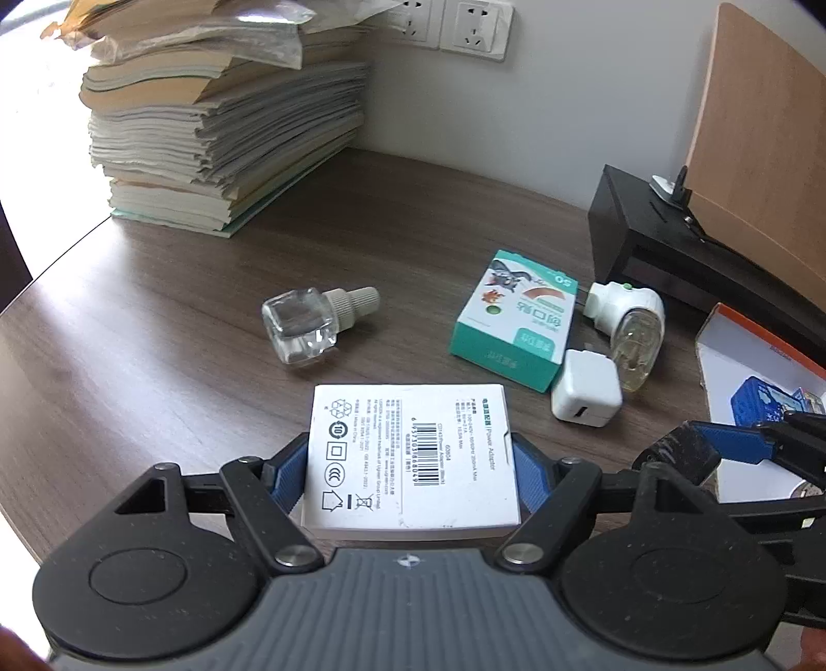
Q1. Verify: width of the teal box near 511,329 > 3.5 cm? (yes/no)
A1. yes

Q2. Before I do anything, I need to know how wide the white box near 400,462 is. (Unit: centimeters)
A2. around 7.2 cm

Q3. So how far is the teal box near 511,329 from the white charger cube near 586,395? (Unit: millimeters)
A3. around 62 mm

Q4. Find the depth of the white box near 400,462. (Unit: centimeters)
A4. around 12.9 cm

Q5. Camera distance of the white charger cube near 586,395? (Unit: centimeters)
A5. around 21.2 cm

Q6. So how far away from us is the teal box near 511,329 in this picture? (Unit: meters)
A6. around 0.236 m

